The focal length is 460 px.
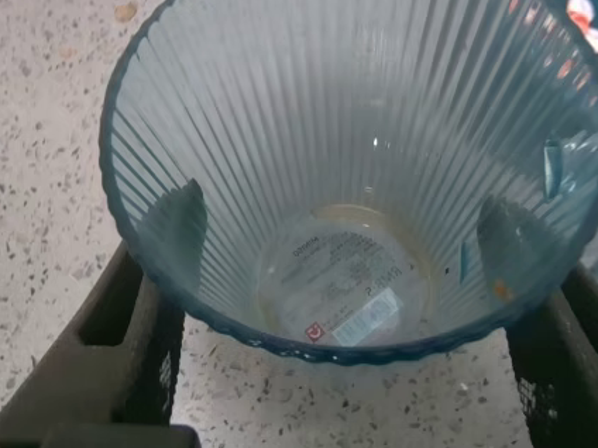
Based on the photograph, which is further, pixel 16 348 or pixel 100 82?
pixel 100 82

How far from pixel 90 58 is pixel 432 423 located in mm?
217

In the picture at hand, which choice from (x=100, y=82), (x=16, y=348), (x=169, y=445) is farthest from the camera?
(x=100, y=82)

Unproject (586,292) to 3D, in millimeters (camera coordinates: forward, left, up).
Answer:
(86, -55, -13)

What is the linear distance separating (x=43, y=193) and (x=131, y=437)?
15.8 centimetres

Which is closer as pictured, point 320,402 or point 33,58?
point 320,402

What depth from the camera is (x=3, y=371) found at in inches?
6.57

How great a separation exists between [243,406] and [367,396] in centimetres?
4.8

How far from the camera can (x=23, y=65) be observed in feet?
0.681

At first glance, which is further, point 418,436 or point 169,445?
point 418,436

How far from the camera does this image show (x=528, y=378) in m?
0.092

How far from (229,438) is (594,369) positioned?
0.436 feet

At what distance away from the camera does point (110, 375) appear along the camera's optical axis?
71mm

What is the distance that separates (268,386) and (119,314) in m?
0.103

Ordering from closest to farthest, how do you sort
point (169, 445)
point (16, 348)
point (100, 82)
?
point (169, 445) → point (16, 348) → point (100, 82)

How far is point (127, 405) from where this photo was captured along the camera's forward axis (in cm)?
6.9

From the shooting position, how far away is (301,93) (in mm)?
140

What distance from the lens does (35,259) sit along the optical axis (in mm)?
180

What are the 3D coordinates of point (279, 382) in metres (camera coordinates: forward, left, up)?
(0.177, 0.007, -0.062)

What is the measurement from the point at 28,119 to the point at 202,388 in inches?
5.41

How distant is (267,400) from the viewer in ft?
0.570

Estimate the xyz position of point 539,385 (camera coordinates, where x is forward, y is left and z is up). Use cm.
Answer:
(8.8, -4.7, -3.1)

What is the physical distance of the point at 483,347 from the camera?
0.618ft
